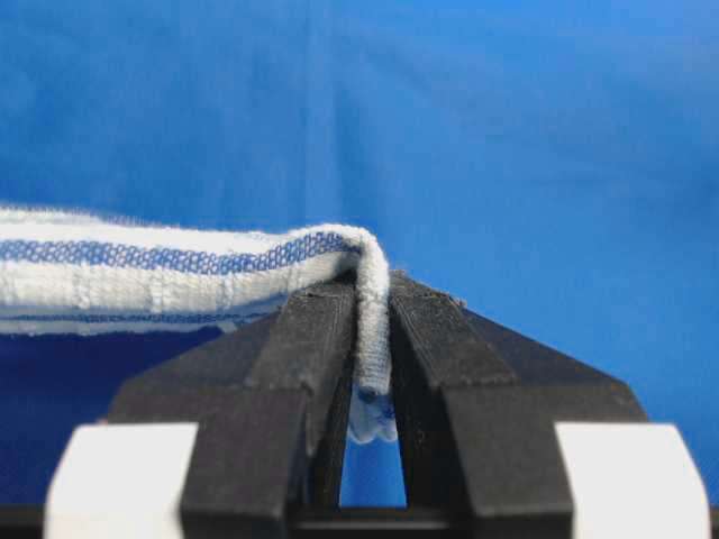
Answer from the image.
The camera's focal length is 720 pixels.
What's the range from the camera to pixel 192,102?
A. 11 inches
B. 20 inches
Answer: A
If you measured straight from pixel 663,267 to pixel 669,166 with a ruler, what would you get?
A. 5 inches
B. 2 inches
C. 7 inches
D. 3 inches
Answer: B
How far off is pixel 597,330 from whoever took this picture?
A. 22 inches
B. 10 inches
C. 5 inches
Answer: B
Along the viewing direction, how far away is pixel 669,166?
A. 21 inches
B. 12 inches
C. 4 inches
D. 6 inches
Answer: B
Which one is closer up, pixel 429,32 or pixel 138,216?
A. pixel 138,216
B. pixel 429,32
Answer: A
What's the distance to pixel 663,267 from the camera position?
A. 11 inches
B. 17 inches
Answer: A
